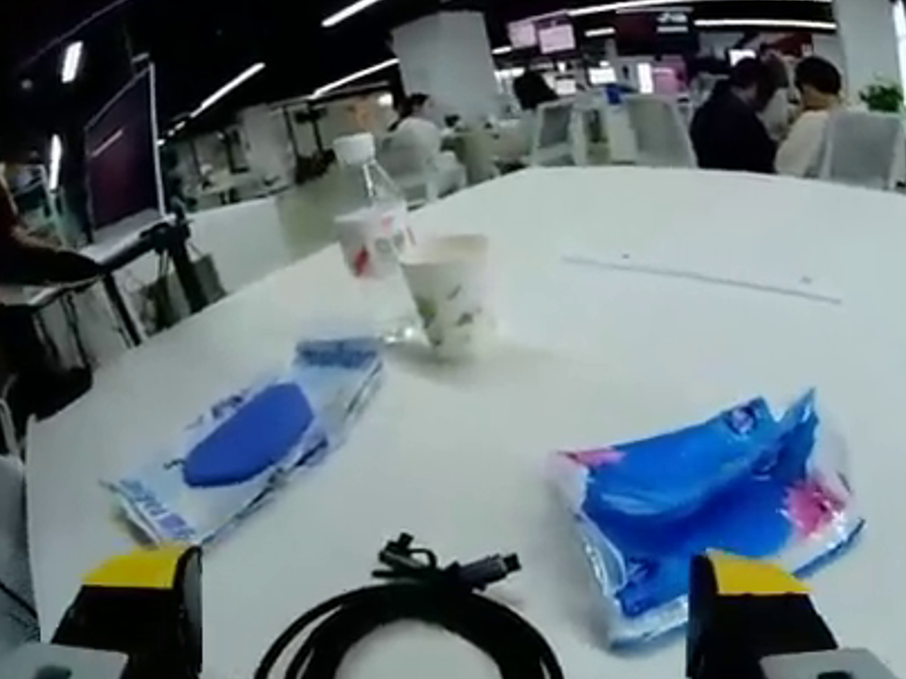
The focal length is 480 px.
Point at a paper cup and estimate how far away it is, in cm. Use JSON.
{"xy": [446, 270], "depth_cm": 31.6}
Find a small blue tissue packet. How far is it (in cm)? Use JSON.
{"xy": [270, 430], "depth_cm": 30.3}
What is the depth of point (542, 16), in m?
2.853
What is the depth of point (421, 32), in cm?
461.5
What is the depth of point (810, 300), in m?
0.317
